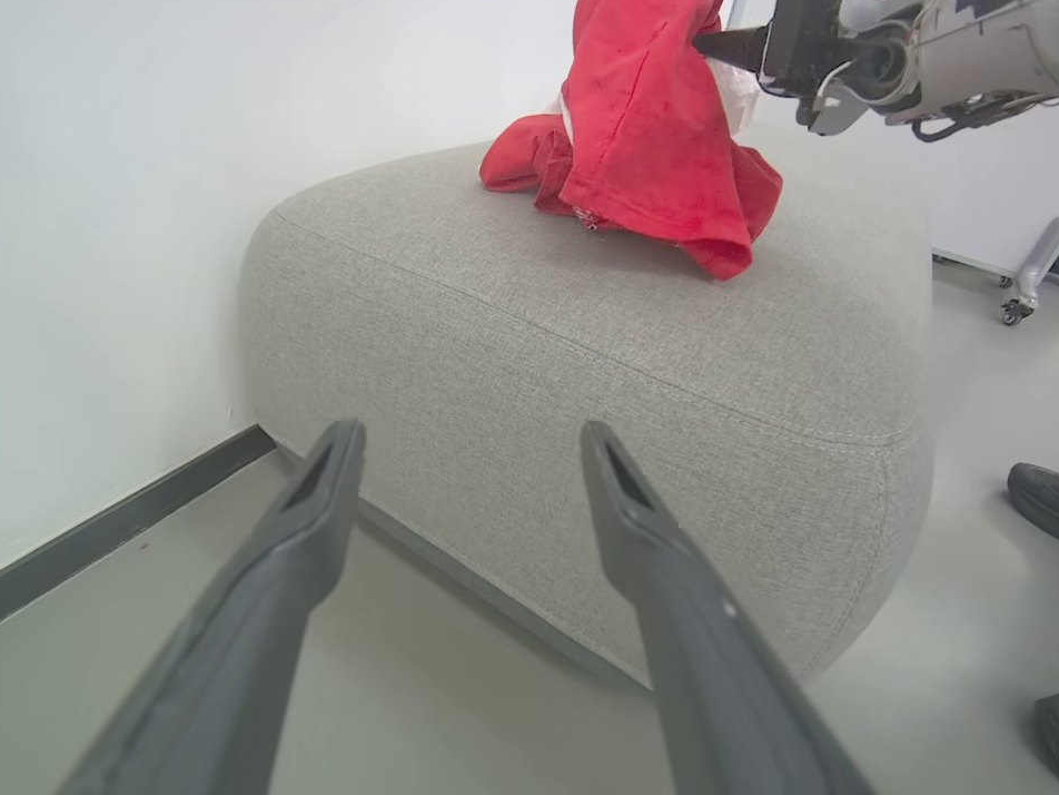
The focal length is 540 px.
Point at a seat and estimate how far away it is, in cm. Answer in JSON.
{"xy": [643, 361], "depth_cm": 33.1}
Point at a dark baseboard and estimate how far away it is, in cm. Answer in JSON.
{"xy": [32, 585], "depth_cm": 51.1}
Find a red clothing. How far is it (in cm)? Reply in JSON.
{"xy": [654, 139], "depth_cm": 32.6}
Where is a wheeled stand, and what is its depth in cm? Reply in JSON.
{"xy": [1032, 273], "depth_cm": 124.9}
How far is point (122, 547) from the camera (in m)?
0.568
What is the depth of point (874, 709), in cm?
50.4
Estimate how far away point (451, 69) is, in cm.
66.0
